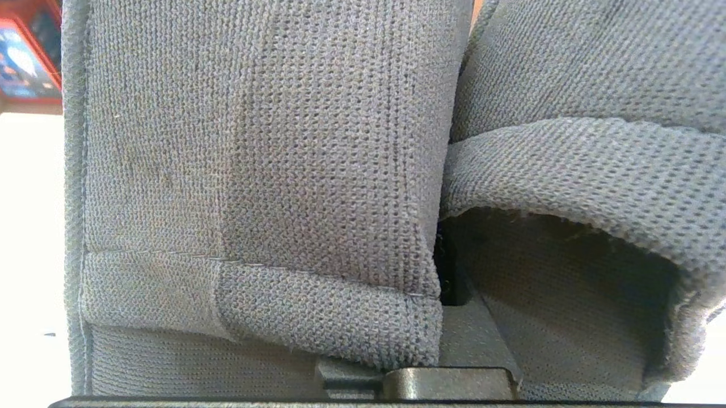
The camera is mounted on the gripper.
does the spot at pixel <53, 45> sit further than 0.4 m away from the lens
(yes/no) Yes
